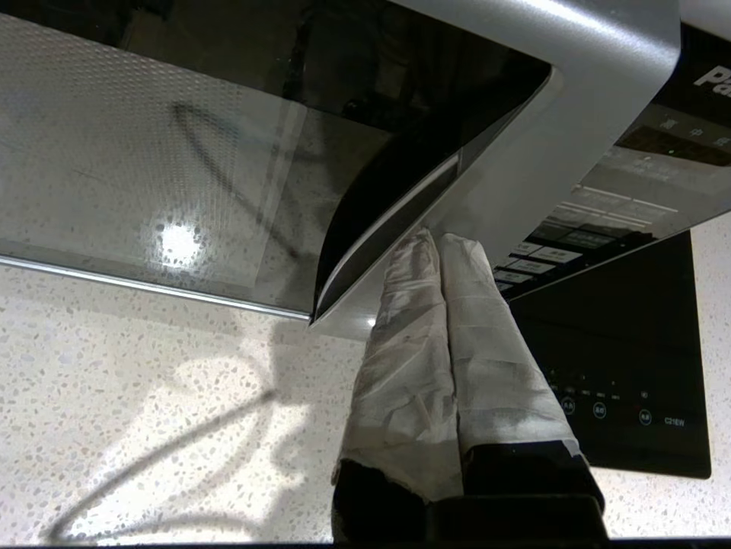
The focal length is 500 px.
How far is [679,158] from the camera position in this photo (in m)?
0.13

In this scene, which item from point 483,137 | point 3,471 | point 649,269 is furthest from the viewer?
point 649,269

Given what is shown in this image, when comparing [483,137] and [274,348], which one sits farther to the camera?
[274,348]

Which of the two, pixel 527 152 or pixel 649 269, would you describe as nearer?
pixel 527 152

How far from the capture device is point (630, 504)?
37.4 centimetres

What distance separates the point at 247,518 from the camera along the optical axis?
0.30 m

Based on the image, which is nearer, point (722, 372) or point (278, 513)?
point (278, 513)

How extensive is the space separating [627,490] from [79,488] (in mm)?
385

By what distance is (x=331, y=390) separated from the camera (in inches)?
13.26

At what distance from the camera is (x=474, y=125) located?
0.348ft

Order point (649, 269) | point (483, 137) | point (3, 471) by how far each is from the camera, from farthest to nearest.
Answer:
point (649, 269)
point (3, 471)
point (483, 137)

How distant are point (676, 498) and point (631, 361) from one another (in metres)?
0.12

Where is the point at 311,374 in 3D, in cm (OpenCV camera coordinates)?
(-3.6, 6.7, 33.6)

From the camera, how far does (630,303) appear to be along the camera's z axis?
424mm

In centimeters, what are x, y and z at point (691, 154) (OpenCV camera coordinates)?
(8.9, -3.3, 13.0)

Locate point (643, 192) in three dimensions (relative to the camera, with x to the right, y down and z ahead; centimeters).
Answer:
(8.9, -2.6, 15.3)

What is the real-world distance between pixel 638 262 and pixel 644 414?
0.13 metres

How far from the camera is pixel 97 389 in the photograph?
0.30 m

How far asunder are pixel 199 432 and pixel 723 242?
0.51 meters

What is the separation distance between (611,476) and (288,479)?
0.837ft

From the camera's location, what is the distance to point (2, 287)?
29.8 centimetres

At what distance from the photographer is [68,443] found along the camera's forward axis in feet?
0.94

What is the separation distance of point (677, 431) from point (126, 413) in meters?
0.42
